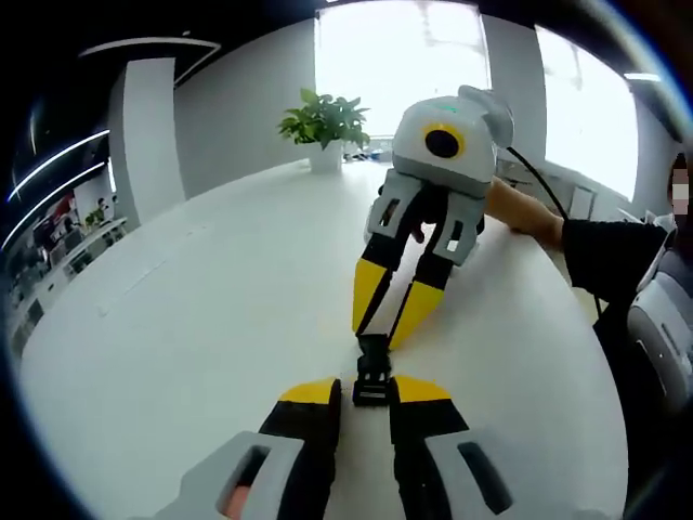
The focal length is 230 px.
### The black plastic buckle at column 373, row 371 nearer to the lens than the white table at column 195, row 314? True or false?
true

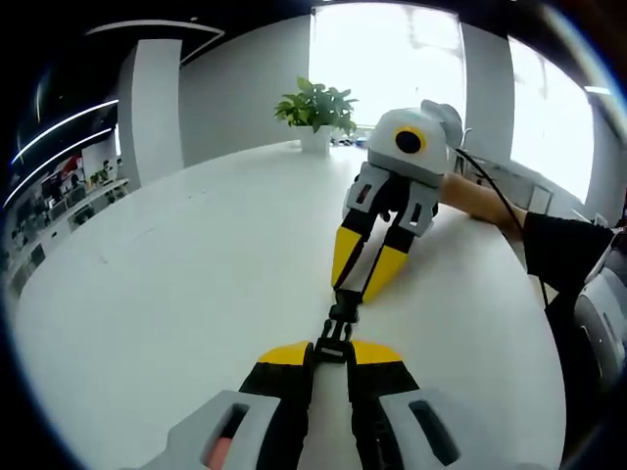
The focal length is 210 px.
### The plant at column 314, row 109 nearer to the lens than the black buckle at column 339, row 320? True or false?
false

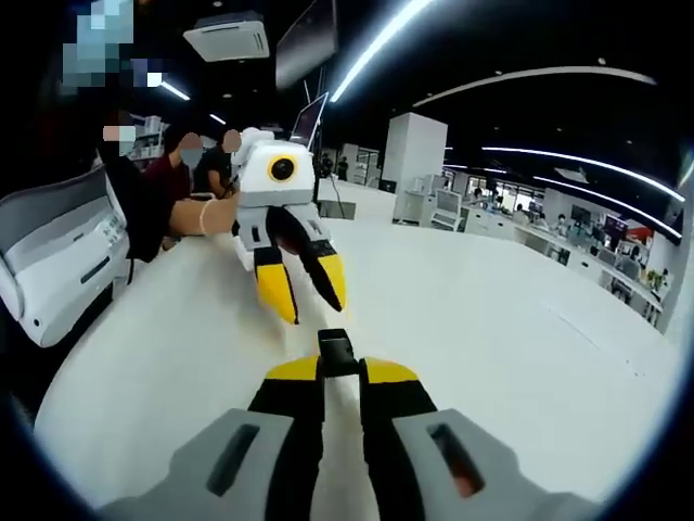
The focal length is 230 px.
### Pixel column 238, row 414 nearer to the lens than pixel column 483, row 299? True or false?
true

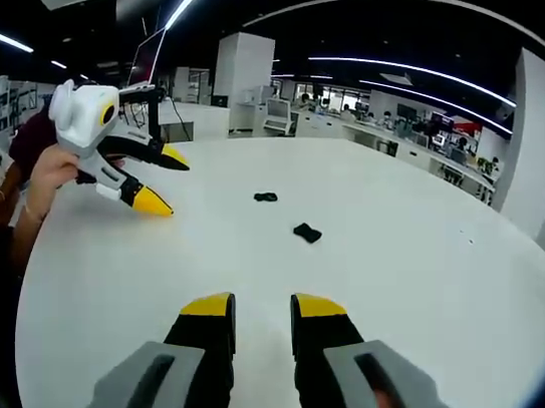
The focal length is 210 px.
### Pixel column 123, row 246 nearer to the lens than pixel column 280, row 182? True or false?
true

